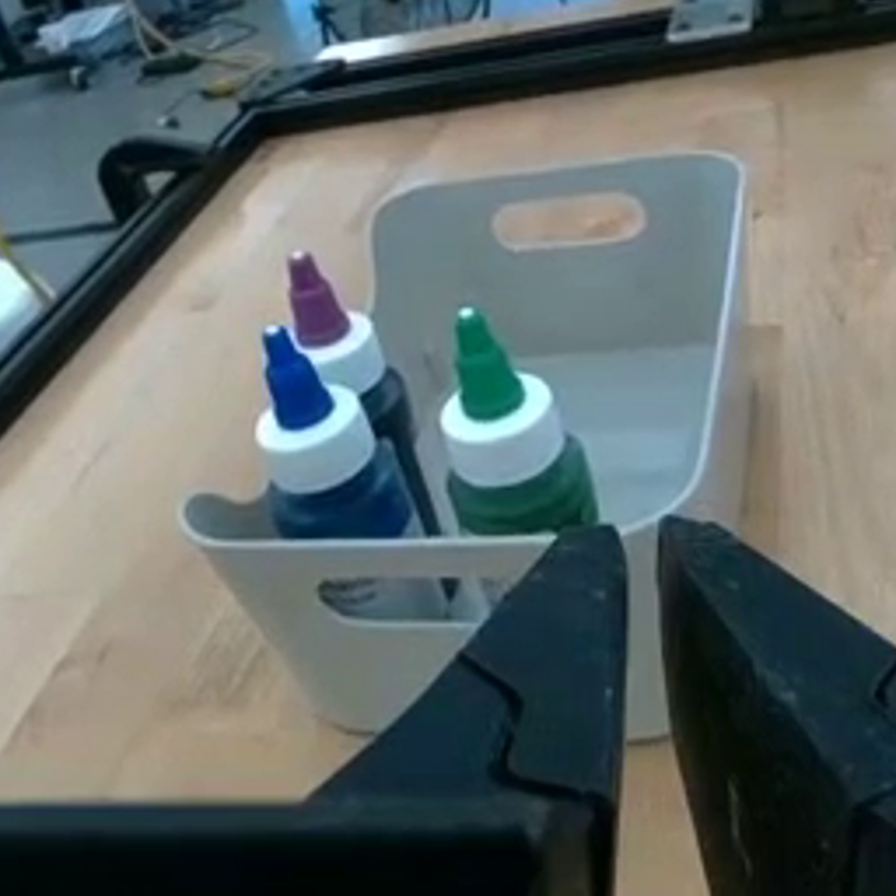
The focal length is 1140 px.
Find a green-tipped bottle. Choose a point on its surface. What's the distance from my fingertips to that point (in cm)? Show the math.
Where the fingertips would meet: at (629, 553), depth: about 11.0 cm
Green-tipped bottle: at (519, 484), depth: about 26.5 cm
Ahead = object depth - fingertip depth = 26.5 - 11.0 = 15.5 cm
Right of the fingertips: about -1.1 cm
Down from the fingertips: about 1.1 cm
Total distance = sqrt(ahead^2 + right^2 + down^2) = sqrt(15.5^2 + (-1.1)^2 + 1.1^2) = 15.6 cm
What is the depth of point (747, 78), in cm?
69.0
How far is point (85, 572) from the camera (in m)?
0.43
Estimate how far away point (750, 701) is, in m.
0.08
